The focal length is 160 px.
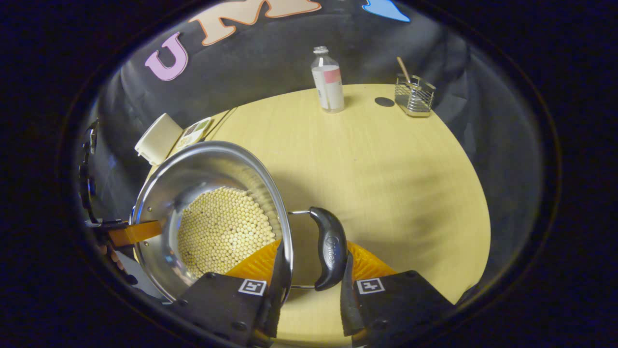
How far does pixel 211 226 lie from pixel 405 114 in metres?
0.502

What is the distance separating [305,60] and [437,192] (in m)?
0.525

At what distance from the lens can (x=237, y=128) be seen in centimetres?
41.8

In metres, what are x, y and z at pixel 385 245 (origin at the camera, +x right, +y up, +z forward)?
(0.111, -0.113, 0.190)

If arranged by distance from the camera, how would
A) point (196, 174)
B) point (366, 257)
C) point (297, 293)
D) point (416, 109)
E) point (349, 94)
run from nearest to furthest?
point (366, 257), point (297, 293), point (196, 174), point (416, 109), point (349, 94)

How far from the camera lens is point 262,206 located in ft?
0.626

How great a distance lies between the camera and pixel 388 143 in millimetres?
285

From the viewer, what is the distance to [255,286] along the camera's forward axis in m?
0.059

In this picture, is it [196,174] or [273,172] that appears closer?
[196,174]

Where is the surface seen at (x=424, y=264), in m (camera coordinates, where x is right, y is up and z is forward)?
(0.176, -0.150, 0.154)

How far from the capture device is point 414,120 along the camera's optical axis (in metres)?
0.307

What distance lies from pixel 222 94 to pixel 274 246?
2.019 ft

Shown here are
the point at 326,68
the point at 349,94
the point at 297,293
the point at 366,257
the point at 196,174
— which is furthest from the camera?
the point at 349,94

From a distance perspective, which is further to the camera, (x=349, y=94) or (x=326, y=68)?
(x=349, y=94)

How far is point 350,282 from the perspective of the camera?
7.0 cm

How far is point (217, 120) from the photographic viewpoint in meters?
0.488

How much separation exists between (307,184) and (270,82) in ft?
1.429

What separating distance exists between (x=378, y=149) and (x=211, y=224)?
0.333 metres

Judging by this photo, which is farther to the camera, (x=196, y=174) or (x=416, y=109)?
(x=416, y=109)

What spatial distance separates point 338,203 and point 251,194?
0.436 feet

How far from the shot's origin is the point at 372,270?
0.267 ft

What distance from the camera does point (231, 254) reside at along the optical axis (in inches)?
6.66

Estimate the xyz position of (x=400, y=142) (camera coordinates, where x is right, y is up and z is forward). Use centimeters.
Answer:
(19.2, 8.5, 28.1)
